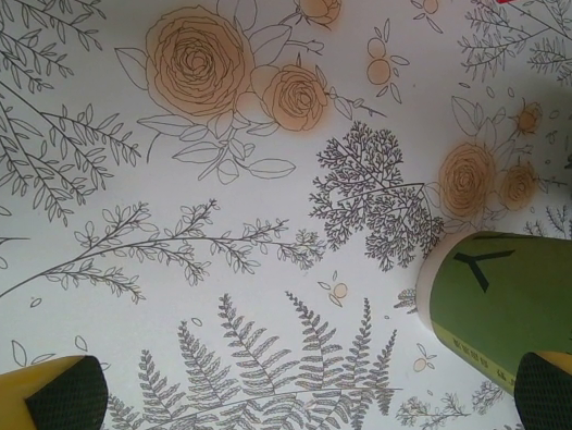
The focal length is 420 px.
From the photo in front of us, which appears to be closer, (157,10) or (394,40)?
(157,10)

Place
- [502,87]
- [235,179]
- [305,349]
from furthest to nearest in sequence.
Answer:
[502,87] → [305,349] → [235,179]

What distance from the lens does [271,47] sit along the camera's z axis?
0.554ft

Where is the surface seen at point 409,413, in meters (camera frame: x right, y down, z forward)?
(0.070, 0.112, 0.234)

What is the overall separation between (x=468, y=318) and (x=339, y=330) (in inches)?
2.35

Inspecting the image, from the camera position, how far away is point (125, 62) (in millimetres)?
150

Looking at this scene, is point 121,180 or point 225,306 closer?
point 121,180

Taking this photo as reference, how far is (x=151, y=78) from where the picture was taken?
15.4 centimetres

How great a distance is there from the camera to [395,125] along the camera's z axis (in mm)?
198

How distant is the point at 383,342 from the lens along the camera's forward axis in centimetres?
21.8

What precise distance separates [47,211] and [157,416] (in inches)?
3.68

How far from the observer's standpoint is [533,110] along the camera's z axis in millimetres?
234

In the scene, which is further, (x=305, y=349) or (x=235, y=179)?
(x=305, y=349)

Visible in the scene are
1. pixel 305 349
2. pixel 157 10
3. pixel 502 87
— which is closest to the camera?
pixel 157 10

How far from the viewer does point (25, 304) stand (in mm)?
150

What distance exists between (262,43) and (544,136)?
0.178m

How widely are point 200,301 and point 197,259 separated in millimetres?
18

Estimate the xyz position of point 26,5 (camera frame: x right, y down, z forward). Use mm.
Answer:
(-82, -66, 136)

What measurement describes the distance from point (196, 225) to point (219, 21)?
7.8cm

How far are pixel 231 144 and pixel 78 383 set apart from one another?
10.6cm

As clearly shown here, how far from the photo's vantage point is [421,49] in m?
0.197

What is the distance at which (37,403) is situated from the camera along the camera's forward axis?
0.074 meters

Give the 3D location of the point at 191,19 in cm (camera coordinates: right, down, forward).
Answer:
(-3.4, -7.1, 15.6)
